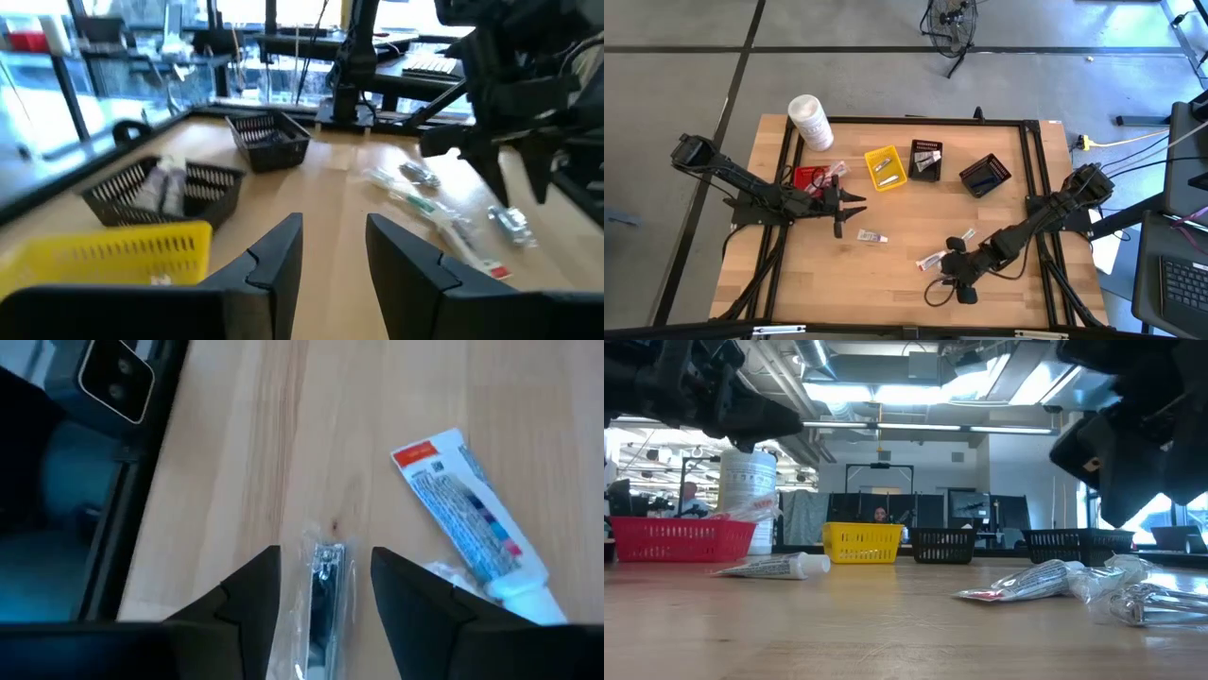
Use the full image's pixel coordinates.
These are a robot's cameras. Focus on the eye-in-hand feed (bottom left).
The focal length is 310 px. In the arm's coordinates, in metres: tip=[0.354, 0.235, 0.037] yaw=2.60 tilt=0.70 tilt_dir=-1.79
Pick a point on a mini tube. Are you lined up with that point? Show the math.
Mini tube: pixel (466, 523)
Going straight down, the gripper lands at: (345, 572)
Offset right in the picture ≈ 0.056 m
Offset up in the picture ≈ 0.020 m
Picture right, in the arm's axes = (cos(yaw), sin(yaw)) = (cos(2.60), sin(2.60)) = (-0.857, 0.516)
Picture up, in the arm's axes = (-sin(yaw), cos(yaw)) = (-0.516, -0.857)
Move = offset right × picture right + offset up × picture up = 0.056 × (-0.857, 0.516) + 0.020 × (-0.516, -0.857) = (-0.058, 0.012) m
Target = tip + move = (0.354, 0.235) + (-0.058, 0.012) = (0.296, 0.247) m
Distance to move = √((-0.058)² + 0.012²) = 0.059 m
Lined up (within 0.02 m)? 0.059 ≥ 0.02, so no
